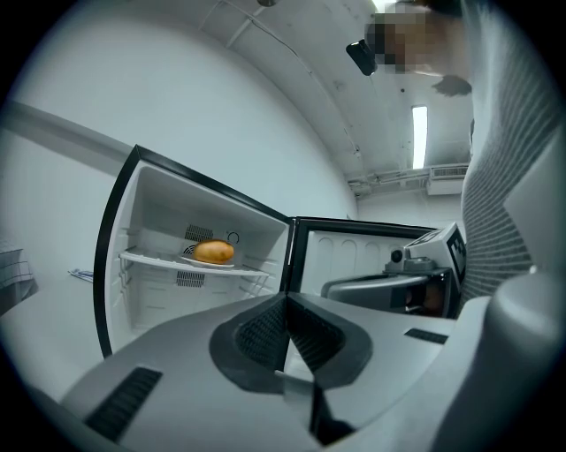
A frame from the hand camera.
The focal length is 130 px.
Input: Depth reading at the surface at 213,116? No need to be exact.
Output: 810 millimeters
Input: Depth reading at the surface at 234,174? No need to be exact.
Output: 956 millimeters
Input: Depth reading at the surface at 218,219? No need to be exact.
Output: 420 millimeters
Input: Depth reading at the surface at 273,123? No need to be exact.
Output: 1292 millimeters
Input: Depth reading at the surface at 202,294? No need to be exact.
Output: 384 millimeters
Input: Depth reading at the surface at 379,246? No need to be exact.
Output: 296 millimeters
